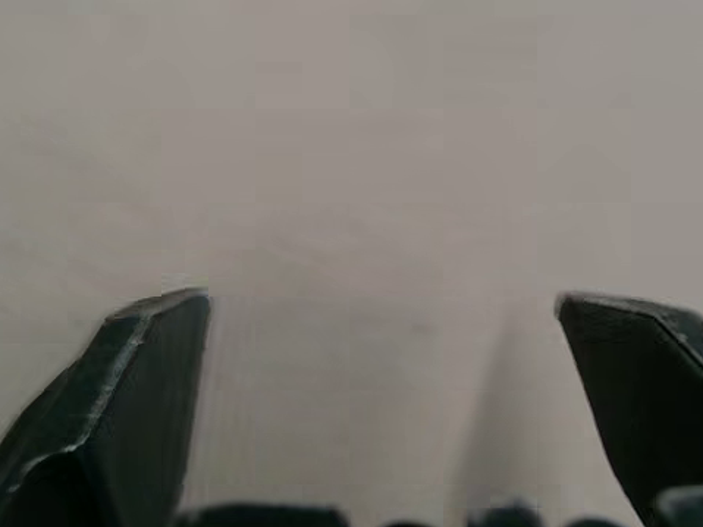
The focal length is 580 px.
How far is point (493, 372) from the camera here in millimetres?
126

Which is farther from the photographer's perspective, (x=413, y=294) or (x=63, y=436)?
(x=413, y=294)

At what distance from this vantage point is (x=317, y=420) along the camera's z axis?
10.9 centimetres

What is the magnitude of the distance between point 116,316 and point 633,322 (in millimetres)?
70

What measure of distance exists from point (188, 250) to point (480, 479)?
0.075 meters

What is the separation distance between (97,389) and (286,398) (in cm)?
4.9

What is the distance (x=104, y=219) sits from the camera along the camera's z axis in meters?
0.108

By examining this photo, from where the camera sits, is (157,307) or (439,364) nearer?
(157,307)

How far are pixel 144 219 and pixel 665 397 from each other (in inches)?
3.60

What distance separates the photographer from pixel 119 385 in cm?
6.4

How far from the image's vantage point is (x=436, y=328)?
0.125 metres

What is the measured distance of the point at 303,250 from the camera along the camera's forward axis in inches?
4.73

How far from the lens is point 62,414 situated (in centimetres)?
6.0

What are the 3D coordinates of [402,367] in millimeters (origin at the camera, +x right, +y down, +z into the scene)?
(11, 21, 120)

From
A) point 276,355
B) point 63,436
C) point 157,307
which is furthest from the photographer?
point 276,355

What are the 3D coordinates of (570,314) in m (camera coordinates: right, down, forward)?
(0.036, 0.009, 0.097)

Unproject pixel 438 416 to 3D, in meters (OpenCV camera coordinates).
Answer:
(0.018, 0.031, 0.119)

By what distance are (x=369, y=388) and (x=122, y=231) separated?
0.057m

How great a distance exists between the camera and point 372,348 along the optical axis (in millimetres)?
119

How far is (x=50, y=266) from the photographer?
103mm

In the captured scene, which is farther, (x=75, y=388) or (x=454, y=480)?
(x=454, y=480)

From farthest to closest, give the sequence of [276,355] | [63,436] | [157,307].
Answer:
[276,355] → [157,307] → [63,436]

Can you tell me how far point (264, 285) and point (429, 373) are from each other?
39mm
